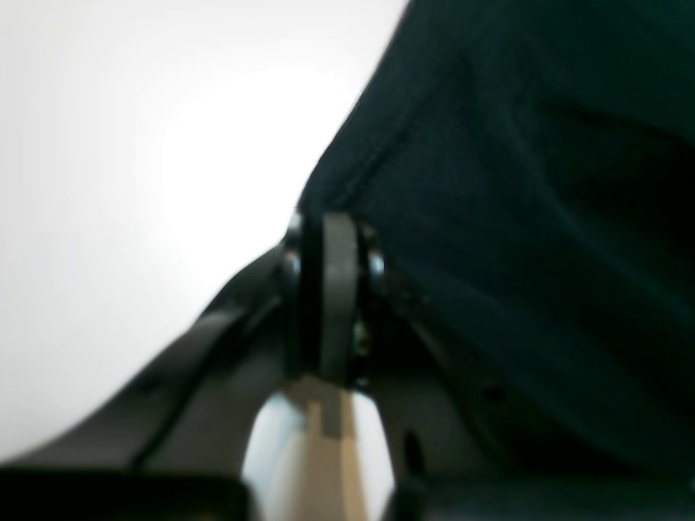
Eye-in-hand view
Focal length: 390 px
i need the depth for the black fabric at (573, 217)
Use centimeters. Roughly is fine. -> 15
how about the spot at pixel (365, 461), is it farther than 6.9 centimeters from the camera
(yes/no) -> Yes
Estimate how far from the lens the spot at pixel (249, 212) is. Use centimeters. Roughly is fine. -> 11
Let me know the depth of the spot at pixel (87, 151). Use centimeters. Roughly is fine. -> 10
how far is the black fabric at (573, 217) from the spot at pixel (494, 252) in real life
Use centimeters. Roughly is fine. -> 3
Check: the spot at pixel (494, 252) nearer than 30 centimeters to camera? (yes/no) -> Yes
